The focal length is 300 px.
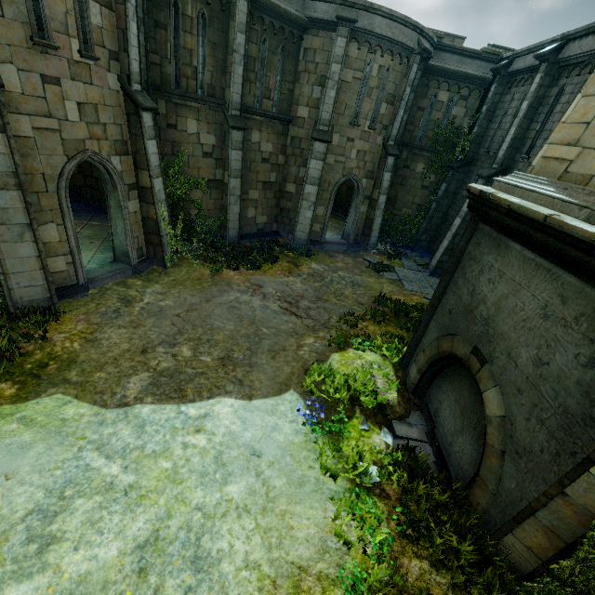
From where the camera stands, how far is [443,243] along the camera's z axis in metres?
15.6

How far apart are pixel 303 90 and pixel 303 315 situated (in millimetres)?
10964

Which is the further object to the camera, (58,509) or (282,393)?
(282,393)

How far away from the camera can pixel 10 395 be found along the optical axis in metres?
5.95

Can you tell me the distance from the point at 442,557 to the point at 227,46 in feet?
52.1

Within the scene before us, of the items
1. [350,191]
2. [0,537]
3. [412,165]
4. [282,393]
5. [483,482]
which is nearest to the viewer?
[0,537]

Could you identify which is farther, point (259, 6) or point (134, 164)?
point (259, 6)

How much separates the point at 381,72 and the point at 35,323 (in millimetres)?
16400

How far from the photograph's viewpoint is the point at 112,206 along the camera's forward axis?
982 centimetres

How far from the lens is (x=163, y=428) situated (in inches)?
223

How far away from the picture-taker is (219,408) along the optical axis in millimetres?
6289

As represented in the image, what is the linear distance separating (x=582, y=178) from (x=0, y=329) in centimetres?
1216

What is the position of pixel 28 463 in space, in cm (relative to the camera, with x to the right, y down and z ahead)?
(-444, 274, 491)

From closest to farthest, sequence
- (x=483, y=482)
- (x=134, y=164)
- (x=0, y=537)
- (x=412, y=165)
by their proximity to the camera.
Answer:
(x=0, y=537) → (x=483, y=482) → (x=134, y=164) → (x=412, y=165)

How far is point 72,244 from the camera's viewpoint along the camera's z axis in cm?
862

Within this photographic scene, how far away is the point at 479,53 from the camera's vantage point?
14.6 m

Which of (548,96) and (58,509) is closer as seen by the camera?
(58,509)

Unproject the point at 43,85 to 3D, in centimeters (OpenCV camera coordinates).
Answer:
(-602, -500, 704)

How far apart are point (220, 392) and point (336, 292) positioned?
274 inches

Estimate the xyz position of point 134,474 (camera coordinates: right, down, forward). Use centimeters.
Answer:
(-264, 286, 481)

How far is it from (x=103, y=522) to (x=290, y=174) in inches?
597

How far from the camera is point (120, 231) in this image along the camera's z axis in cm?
1019

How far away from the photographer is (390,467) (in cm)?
569
